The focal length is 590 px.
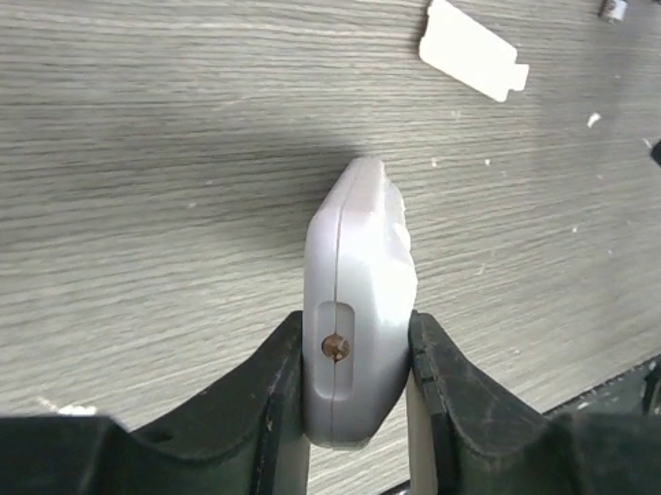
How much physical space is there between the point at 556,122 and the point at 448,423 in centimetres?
25.3

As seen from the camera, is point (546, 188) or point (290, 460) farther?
point (546, 188)

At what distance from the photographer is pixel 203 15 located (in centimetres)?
18.1

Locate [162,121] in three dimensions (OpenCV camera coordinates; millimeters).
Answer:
(-51, -39, 184)

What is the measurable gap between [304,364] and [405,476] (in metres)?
0.233

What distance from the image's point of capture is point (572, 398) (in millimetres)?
401

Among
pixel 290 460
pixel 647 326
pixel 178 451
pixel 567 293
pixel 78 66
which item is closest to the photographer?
pixel 178 451

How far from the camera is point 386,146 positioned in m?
0.236

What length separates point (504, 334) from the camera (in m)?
0.326

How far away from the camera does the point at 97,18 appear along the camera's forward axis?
0.165 metres

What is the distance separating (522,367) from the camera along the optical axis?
347 millimetres

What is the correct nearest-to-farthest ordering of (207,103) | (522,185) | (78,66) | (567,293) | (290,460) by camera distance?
(290,460), (78,66), (207,103), (522,185), (567,293)

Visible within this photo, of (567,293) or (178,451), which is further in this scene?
(567,293)

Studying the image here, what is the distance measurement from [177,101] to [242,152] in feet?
0.092

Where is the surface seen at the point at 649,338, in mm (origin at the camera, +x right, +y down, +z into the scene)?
(247, 71, 442)

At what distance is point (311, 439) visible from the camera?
116 mm

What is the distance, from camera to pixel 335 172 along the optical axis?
0.226 meters

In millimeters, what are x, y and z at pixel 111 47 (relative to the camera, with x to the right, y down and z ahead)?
(-61, -56, 169)

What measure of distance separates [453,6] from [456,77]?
0.028 meters

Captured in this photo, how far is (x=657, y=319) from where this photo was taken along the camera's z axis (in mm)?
439

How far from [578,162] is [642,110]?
6.3cm

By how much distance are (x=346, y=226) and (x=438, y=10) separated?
0.155 m

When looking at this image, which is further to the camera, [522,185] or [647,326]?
[647,326]
